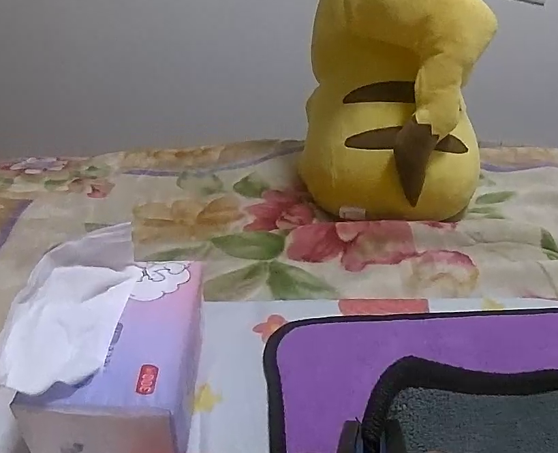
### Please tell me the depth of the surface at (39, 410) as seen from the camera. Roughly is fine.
223 mm.

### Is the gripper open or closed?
The gripper isn't shown clearly enough to tell.

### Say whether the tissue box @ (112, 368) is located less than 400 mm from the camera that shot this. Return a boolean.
True

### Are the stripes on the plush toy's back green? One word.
Brown

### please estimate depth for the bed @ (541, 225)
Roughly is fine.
622 mm.

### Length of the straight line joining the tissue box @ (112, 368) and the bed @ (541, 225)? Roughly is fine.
585 mm.

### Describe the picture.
A yellow plush toy with brown stripes sits facing away on floral fabric, with a tissue box and a purple and grey mat with black edging in front of it.

